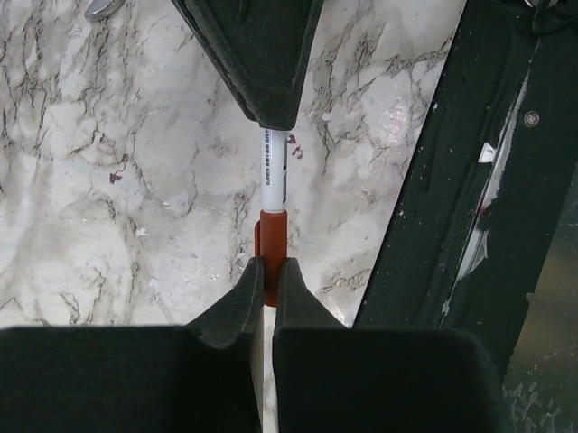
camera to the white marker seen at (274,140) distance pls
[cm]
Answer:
Depth: 12.7 centimeters.
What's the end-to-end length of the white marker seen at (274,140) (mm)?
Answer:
My estimate is 31 millimeters.
